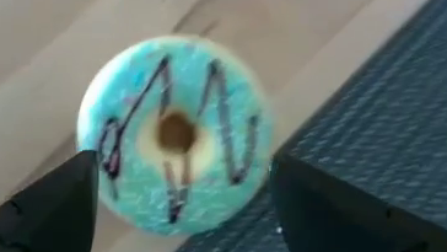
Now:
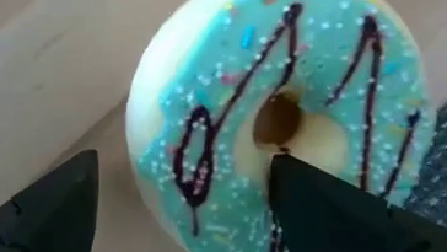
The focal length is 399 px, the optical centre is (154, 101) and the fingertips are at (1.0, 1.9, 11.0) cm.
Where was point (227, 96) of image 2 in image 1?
[128, 111]
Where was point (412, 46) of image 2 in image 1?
[246, 76]
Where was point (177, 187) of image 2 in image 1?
[101, 166]
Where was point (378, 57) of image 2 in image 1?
[222, 83]
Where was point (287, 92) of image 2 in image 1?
[175, 111]
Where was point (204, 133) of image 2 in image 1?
[115, 132]
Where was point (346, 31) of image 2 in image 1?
[198, 70]
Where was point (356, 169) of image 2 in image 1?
[222, 154]
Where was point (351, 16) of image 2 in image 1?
[200, 62]
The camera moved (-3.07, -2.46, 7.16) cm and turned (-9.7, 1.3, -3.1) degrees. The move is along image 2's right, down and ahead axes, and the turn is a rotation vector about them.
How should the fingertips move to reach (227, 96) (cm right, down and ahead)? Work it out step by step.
In image 1: (128, 111)
Lens distortion: small
With the camera's turn undone = (128, 111) rotated by (9.7, -1.3, 3.1) degrees = (120, 41)
Parallax in x = 120 - 227 = -107 px
Pixels from centre = 120 - 154 = -34 px
Depth = (focal length * move right - pixels from centre * move ahead) / parallax = (399 * (-3.07) - (-34) * 7.16) / (-107) = (-1224.93 - (-243.44)) / (-107) = -981.49 / (-107) = 9.2 cm
Right of the camera = (x - centre x) * depth / focal length = (227 - 154) * 9.2 / 399 = 1.7 cm
Down from the camera = (y - centre y) * depth / focal length = (96 - 101) * 9.2 / 399 = -0.1 cm
Offset = (right, down, depth) - fingertips = (1.7, -0.1, 9.2) - (1.0, 1.9, 11.0) = (0.7, -2.0, -1.8) cm
If I closed now, would that point be between the fingertips? no
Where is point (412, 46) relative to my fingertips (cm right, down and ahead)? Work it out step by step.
In image 1: (246, 76)
Lens distortion: small
With the camera's turn undone = (246, 76) rotated by (9.7, -1.3, 3.1) degrees = (242, 12)
Parallax in x = 242 - 412 = -170 px
Pixels from centre = 242 - 154 = 88 px
Depth = (focal length * move right - pixels from centre * move ahead) / parallax = (399 * (-3.07) - 88 * 7.16) / (-170) = (-1224.93 - 630.08) / (-170) = -1855.01 / (-170) = 10.9 cm
Right of the camera = (x - centre x) * depth / focal length = (412 - 154) * 10.9 / 399 = 7.0 cm
Down from the camera = (y - centre y) * depth / focal length = (46 - 101) * 10.9 / 399 = -1.5 cm
Offset = (right, down, depth) - fingertips = (7.0, -1.5, 10.9) - (1.0, 1.9, 11.0) = (6.0, -3.4, -0.1) cm
If I closed now, would that point be between the fingertips? no
